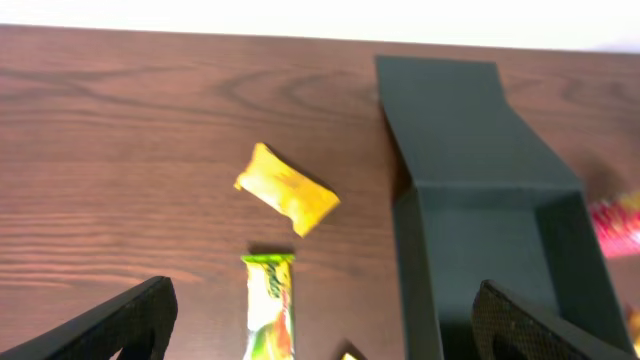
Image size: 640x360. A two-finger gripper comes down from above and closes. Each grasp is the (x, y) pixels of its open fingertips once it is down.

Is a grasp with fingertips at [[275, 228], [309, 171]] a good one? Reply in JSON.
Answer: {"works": true}

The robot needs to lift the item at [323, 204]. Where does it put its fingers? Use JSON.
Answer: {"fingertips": [[264, 213], [300, 171]]}

